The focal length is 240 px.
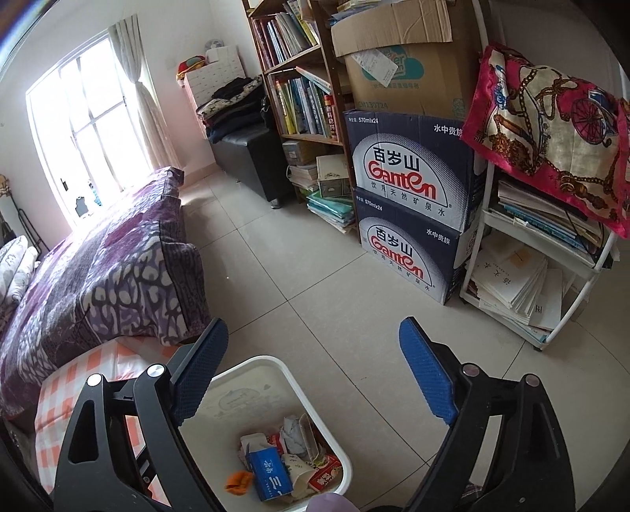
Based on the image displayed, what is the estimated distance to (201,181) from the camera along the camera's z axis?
2.076 metres

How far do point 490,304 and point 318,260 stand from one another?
0.575 meters

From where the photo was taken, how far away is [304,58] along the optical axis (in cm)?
57.7

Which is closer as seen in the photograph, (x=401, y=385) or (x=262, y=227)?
(x=401, y=385)

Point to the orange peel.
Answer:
[238, 481]

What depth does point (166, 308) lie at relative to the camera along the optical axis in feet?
1.503

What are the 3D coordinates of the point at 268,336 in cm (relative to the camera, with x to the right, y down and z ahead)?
(-13.3, 22.5, 65.4)

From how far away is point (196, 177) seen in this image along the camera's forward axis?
6.976 ft

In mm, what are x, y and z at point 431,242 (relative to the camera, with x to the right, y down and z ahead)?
(274, -36, 527)

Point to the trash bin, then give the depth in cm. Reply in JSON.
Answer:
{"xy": [252, 364], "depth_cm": 31.1}

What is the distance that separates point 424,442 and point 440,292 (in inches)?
15.10

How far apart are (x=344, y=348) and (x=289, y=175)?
816 millimetres

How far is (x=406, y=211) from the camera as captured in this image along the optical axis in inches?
22.07

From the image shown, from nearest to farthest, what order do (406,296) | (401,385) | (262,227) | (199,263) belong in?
(401,385)
(199,263)
(406,296)
(262,227)

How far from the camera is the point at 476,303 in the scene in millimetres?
523

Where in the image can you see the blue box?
(270, 475)

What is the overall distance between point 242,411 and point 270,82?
110.6cm

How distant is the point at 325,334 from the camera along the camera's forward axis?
2.057 ft

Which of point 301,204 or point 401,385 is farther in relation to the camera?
point 301,204

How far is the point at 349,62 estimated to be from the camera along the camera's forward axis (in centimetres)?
44.4
